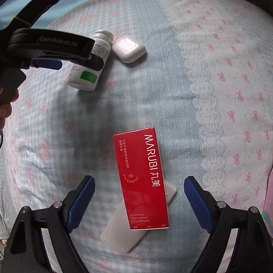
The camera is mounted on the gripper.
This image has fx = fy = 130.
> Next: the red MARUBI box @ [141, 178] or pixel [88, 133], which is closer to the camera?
red MARUBI box @ [141, 178]
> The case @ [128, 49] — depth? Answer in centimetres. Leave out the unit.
16.5
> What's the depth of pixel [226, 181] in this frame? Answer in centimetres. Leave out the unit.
14.1
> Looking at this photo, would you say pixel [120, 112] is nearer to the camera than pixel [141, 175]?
No.
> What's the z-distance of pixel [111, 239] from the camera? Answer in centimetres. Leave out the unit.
15.9
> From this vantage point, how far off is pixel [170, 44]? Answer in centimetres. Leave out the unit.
16.7
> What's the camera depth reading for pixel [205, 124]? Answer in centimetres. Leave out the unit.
15.3
